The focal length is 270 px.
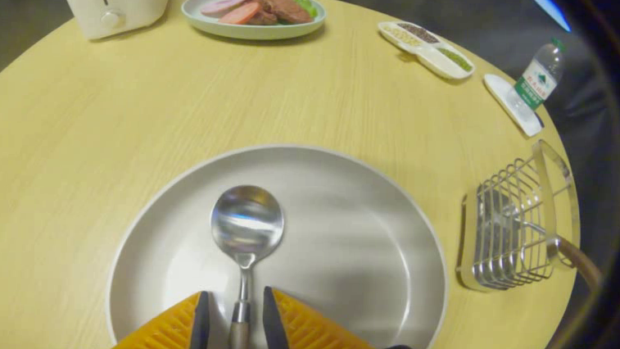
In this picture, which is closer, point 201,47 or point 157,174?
point 157,174

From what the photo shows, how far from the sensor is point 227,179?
0.170 m

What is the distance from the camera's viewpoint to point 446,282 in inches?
5.93

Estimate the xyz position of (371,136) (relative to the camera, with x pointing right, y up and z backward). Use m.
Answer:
(0.059, 0.040, -0.245)

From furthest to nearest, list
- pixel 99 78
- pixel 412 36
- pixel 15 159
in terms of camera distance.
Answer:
pixel 412 36 → pixel 99 78 → pixel 15 159

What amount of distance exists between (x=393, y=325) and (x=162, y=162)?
222mm

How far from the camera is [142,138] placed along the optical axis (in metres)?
0.194

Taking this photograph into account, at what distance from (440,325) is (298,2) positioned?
1.589ft

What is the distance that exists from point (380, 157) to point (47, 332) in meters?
0.325

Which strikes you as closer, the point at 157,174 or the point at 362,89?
the point at 157,174

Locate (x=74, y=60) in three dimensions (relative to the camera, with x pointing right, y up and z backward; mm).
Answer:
(-315, 204, -240)

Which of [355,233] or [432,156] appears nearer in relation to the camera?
[355,233]

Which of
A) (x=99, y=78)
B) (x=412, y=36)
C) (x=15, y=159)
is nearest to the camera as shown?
(x=15, y=159)

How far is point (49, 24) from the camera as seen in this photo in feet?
1.303

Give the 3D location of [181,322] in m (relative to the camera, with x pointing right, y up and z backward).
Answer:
(-0.053, -0.077, -0.093)

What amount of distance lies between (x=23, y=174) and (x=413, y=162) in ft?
1.233

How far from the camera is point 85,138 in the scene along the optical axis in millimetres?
181

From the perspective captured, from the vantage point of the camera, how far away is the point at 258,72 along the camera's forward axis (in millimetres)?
263

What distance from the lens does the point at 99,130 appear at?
0.189m

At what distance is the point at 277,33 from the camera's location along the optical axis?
10.89 inches

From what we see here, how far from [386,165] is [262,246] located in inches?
5.32

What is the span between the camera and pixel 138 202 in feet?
0.536

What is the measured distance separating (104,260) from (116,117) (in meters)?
0.156
